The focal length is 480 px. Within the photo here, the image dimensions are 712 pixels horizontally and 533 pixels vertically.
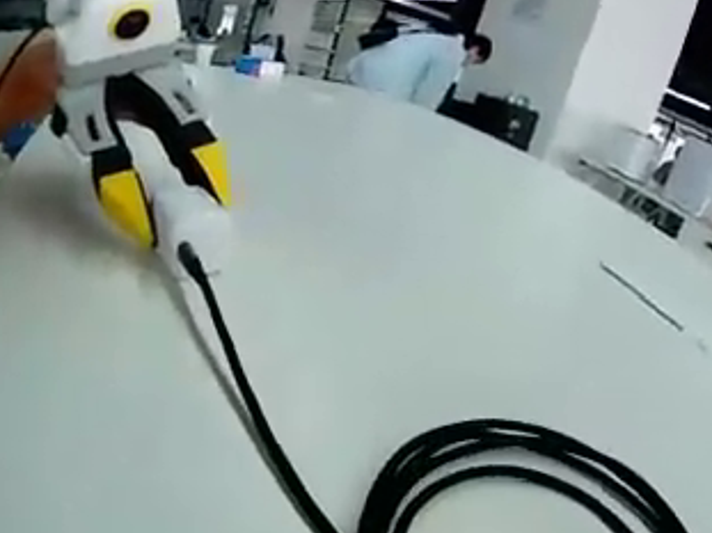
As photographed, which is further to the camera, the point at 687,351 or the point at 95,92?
the point at 687,351

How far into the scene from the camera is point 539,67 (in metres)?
2.87

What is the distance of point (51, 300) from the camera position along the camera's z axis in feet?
0.67

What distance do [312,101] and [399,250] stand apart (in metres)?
0.83

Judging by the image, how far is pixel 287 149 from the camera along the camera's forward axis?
0.57m

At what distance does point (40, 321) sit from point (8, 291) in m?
0.04

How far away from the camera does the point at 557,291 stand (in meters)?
0.38

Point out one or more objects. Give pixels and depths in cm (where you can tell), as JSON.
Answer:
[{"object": "coil", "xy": [621, 531], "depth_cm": 15.0}, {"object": "cable", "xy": [266, 428]}, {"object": "white pillar", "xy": [598, 17], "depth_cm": 247.0}, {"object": "adapter", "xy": [191, 232], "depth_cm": 23.9}]

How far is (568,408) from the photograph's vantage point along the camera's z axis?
226mm

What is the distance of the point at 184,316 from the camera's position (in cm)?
21.7

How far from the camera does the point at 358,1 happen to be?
6291 millimetres

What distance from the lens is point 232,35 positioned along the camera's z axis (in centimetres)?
606.6

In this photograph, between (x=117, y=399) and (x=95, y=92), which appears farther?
(x=95, y=92)

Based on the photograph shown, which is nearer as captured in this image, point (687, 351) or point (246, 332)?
point (246, 332)

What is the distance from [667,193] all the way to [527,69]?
1284 millimetres

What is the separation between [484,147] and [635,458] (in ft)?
3.34

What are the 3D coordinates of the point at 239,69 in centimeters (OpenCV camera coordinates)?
(-37.6, -66.4, 147.6)

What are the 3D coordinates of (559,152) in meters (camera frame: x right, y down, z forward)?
(1.273, -0.787, 2.865)
